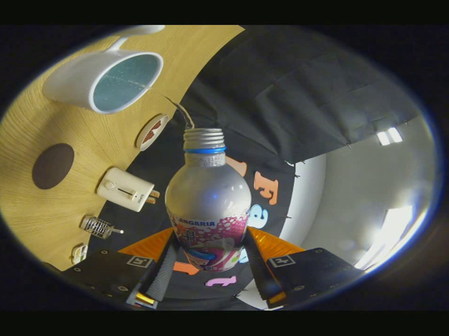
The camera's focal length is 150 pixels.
What width must the gripper clear to close on the silver bottle?
1: 62 mm
2: 133 mm
3: 287 mm

1

